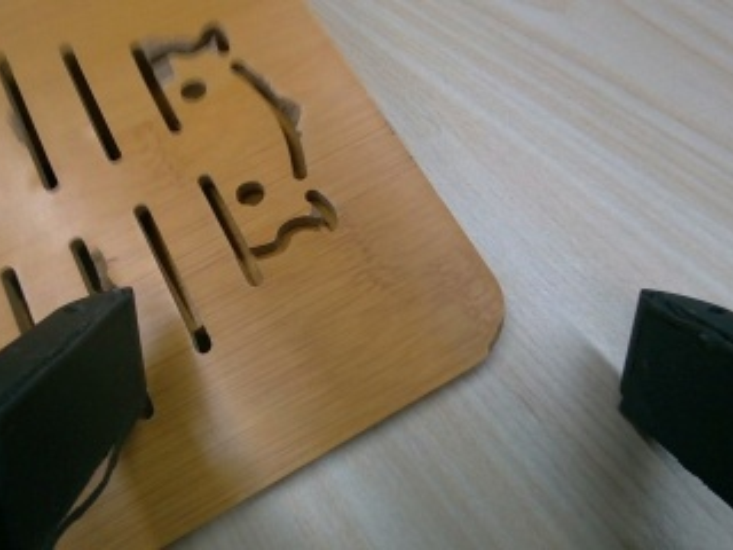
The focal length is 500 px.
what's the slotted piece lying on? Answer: It's lying on a pale wood-grain surface.
Please estimate how far the spot at pixel <621, 156> lies from the pale wood-grain table at <658, 138>. In mm, please. Just the number. Answer: 11
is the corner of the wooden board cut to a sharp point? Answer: No, the board's corner is rounded.
camera to the flat orange-brown wooden board at <200, 230> longer than camera to the pale wood-grain table at <658, 138>? Answer: No.
Say whether the spot at pixel <411, 516> is located less than 40 mm from the camera that shot this. Answer: No.
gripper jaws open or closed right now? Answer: open
